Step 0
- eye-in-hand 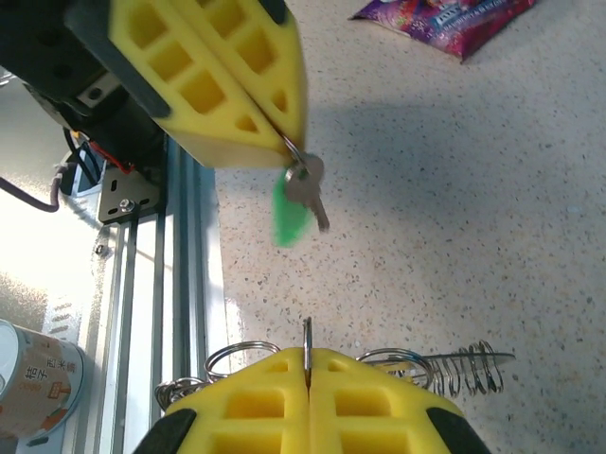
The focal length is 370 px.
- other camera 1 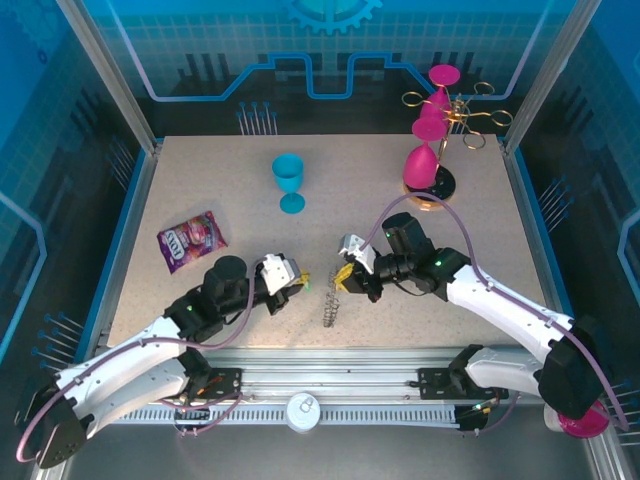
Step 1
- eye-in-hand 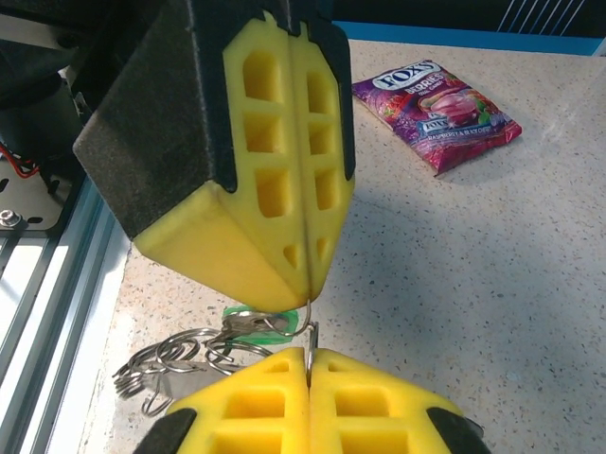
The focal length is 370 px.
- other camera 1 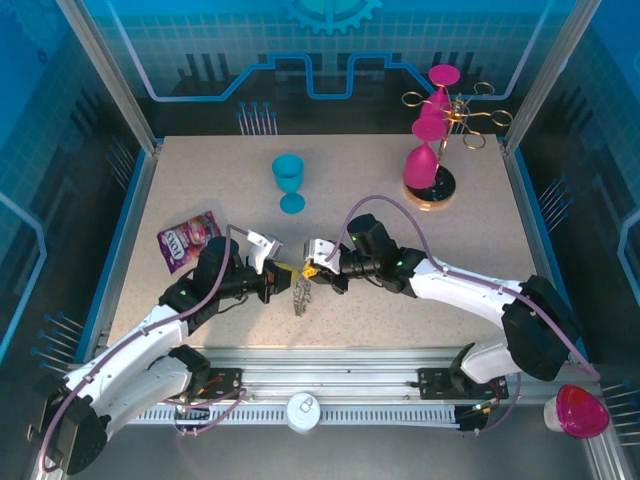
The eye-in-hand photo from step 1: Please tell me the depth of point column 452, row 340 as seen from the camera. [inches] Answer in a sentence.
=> The range from the camera to point column 452, row 340 is 10.7 inches.
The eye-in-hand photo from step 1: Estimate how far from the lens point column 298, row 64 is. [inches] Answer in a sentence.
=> The z-distance from the camera to point column 298, row 64 is 3.3 inches.
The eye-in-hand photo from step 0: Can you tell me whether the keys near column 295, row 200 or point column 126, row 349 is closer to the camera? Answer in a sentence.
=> Between the keys near column 295, row 200 and point column 126, row 349, the one that comes first in depth is the keys near column 295, row 200.
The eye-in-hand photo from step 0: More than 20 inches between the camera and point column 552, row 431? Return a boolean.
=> false
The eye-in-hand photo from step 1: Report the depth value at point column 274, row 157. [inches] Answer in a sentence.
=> Along the camera's viewing axis, point column 274, row 157 is 3.0 inches out.
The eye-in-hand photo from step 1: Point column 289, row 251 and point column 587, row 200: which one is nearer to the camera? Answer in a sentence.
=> Between point column 289, row 251 and point column 587, row 200, the lens is nearest to point column 289, row 251.
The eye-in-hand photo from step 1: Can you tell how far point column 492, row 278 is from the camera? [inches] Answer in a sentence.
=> The estimated depth of point column 492, row 278 from the camera is 12.1 inches.
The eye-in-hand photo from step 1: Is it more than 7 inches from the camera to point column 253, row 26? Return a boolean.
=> false
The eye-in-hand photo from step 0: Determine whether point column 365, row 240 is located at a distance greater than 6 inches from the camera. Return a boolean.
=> true
